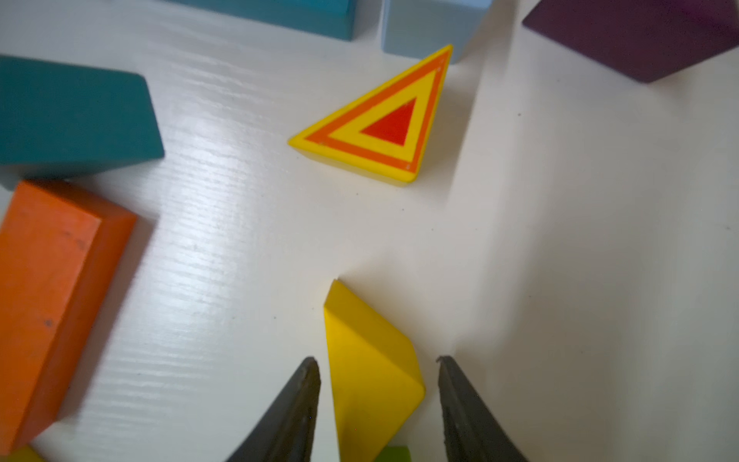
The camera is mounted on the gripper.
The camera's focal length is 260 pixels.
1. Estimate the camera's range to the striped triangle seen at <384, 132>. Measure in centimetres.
7.8 centimetres
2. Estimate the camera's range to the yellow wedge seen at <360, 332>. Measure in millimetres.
84 millimetres
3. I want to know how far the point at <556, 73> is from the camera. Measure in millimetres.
105 millimetres
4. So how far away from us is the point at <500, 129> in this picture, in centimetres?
10.6 centimetres
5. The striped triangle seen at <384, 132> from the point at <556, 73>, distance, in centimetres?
8.2 centimetres
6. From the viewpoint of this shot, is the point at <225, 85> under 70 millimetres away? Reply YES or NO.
NO
